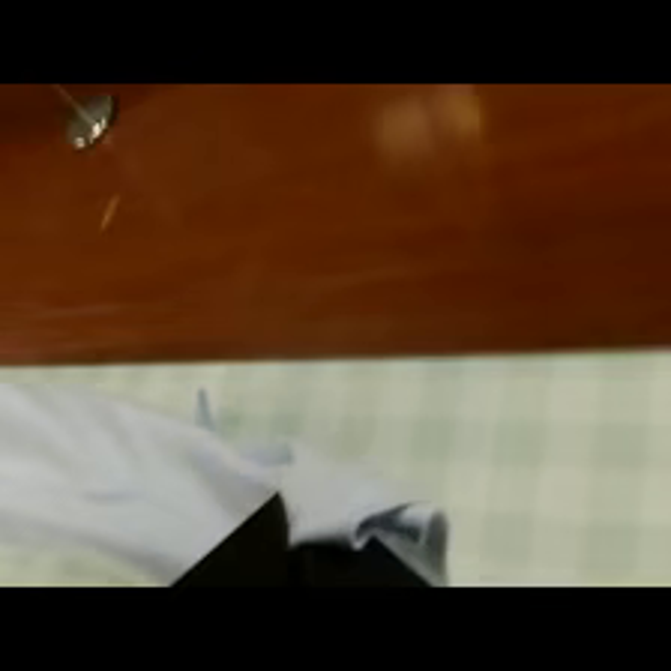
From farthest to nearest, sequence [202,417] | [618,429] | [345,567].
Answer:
[202,417] > [618,429] > [345,567]

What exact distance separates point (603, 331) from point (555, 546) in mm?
187

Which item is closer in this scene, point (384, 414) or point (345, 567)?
point (345, 567)

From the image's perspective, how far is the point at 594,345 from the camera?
0.577 metres

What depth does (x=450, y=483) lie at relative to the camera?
586mm

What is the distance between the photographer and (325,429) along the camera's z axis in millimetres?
662

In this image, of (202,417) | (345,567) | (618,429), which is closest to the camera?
(345,567)

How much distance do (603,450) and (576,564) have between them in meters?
0.091

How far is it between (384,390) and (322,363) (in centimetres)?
8.0

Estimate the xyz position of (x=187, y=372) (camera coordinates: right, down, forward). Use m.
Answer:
(-0.118, 0.000, 0.777)

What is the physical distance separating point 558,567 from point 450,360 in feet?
0.654

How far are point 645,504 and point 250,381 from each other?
0.383 m

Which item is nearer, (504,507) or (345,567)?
(345,567)

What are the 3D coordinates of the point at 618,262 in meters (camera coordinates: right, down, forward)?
(0.285, -0.097, 0.600)

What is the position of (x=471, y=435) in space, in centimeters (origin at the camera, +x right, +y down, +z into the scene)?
(15.6, 5.4, 59.2)

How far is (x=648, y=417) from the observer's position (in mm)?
530

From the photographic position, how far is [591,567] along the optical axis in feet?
1.684

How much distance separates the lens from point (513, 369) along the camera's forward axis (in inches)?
23.38

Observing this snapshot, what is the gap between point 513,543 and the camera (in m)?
0.544

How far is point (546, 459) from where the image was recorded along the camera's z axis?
0.556 meters

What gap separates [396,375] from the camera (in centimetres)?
64.8

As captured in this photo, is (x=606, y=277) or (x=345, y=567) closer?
(x=345, y=567)

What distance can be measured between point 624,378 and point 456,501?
0.544ft
